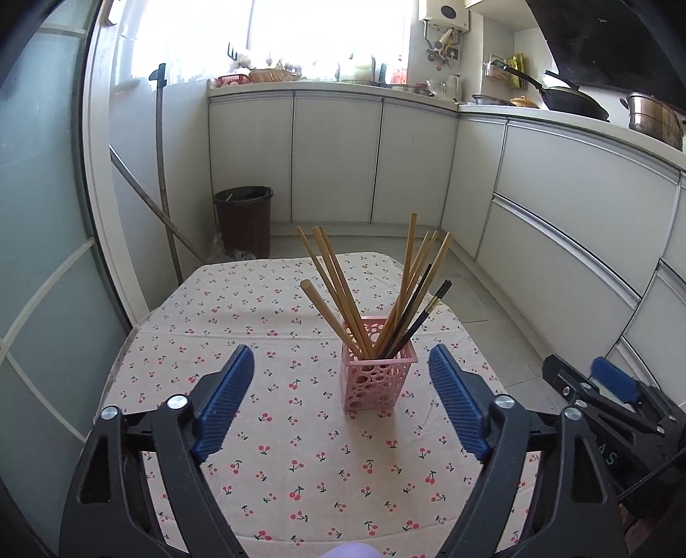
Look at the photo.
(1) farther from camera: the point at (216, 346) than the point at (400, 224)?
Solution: No.
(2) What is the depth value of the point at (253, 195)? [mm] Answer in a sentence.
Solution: The distance between the lens and the point at (253, 195) is 1121 mm.
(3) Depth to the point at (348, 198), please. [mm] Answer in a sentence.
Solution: The depth at the point at (348, 198) is 1262 mm.
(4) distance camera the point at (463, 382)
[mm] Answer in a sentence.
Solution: The point at (463, 382) has a depth from the camera of 89 mm.
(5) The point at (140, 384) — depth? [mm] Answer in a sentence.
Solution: The camera's distance to the point at (140, 384) comes out to 289 mm.
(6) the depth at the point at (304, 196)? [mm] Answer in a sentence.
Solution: In camera coordinates, the point at (304, 196) has a depth of 1226 mm.
